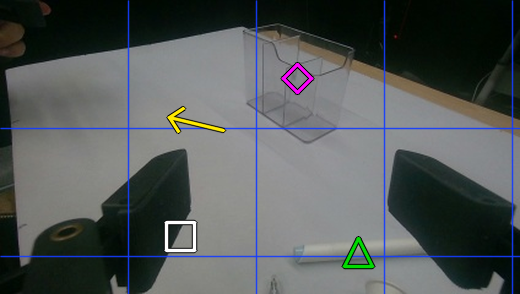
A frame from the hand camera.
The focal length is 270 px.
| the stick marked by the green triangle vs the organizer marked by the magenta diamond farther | The organizer |
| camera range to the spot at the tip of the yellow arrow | 35.4 centimetres |
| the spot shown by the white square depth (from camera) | 21.2 centimetres |
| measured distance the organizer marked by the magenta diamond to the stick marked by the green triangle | 17.3 centimetres |
